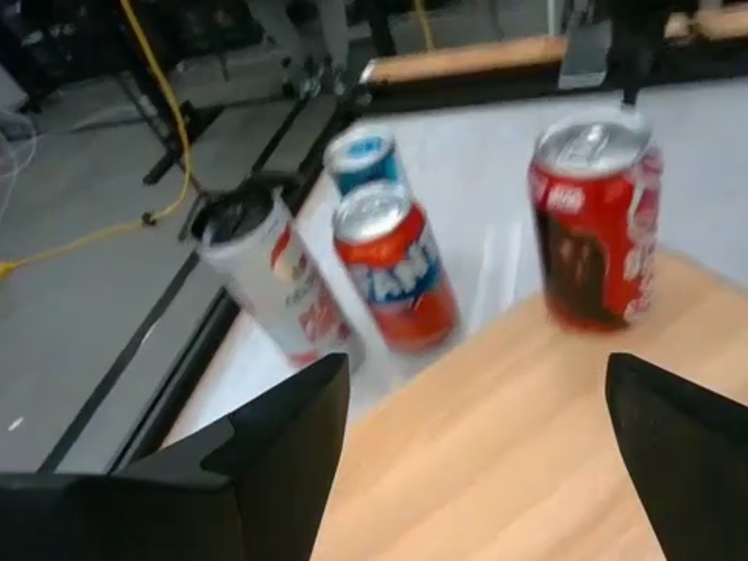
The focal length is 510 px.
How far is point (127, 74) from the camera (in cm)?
263.1
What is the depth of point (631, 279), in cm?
27.1
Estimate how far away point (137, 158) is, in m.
2.969
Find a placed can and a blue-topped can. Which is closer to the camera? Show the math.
Placed can: pixel (384, 239), depth ~ 31.0 cm
Blue-topped can: pixel (359, 156), depth ~ 35.4 cm
Compare the depths: 31.0 < 35.4
Closer to the camera: placed can
